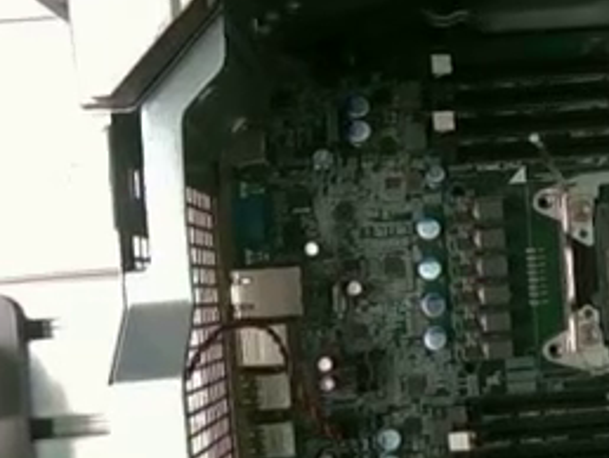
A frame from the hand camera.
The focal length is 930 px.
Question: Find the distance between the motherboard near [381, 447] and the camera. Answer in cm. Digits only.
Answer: 34.4

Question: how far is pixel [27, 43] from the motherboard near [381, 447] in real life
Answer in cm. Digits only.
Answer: 21.2

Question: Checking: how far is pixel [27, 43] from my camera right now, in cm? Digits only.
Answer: 39.5

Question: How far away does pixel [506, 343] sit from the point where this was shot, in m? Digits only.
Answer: 0.338

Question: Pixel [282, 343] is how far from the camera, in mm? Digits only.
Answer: 326

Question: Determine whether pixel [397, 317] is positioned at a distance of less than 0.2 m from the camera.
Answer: No.

